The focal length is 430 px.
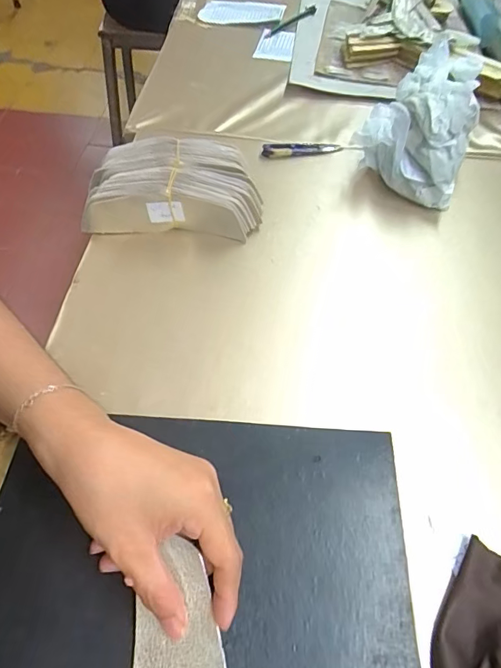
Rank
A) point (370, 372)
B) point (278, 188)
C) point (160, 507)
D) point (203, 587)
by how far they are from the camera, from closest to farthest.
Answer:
point (160, 507), point (203, 587), point (370, 372), point (278, 188)

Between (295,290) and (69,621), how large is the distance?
12.14 inches

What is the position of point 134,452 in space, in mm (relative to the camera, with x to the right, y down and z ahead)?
(-64, 65, 238)

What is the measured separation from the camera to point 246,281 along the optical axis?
1.404 ft

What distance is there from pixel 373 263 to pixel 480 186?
21.4 centimetres

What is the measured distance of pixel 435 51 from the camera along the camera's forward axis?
0.476 m

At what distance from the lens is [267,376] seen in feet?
1.201

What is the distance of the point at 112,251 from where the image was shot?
44.6 cm

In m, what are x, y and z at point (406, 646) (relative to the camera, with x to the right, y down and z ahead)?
(0.089, 0.178, 0.246)

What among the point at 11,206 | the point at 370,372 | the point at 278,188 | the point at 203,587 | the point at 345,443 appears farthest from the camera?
the point at 11,206

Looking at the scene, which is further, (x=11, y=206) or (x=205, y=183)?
(x=11, y=206)

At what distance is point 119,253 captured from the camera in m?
0.448

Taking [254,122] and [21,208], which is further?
[21,208]

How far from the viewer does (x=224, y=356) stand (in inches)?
14.69

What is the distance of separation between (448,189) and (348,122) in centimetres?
18.9

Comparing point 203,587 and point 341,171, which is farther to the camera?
point 341,171

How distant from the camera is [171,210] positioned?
1.397 feet

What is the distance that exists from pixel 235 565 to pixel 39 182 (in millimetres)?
1721

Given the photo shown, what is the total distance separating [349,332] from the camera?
1.269 feet

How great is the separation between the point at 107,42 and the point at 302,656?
1.408 metres

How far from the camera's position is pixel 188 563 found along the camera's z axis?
9.77 inches

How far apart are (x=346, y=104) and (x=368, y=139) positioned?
18.4cm

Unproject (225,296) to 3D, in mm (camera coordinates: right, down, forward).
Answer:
(-24, -37, 418)
